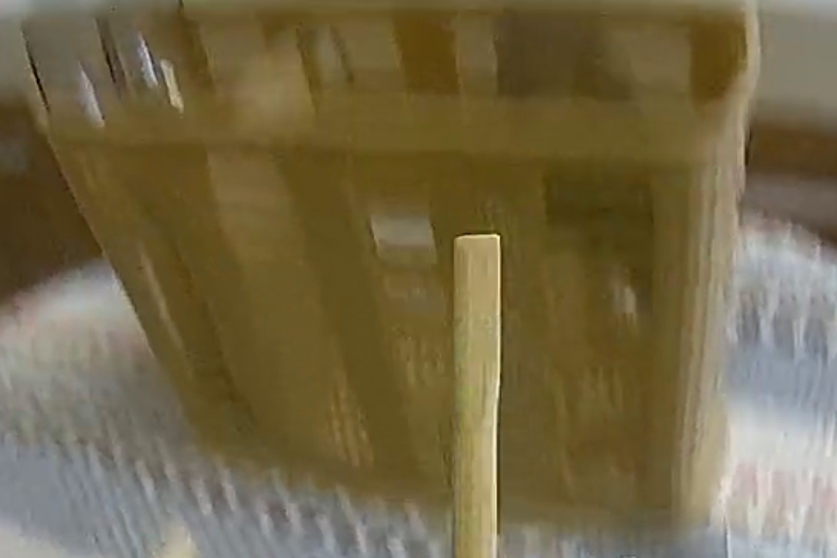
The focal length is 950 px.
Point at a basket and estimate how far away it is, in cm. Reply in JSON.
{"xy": [278, 169], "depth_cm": 21.7}
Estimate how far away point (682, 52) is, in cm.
23.6
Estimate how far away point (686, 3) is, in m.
0.227
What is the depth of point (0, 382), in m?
0.384
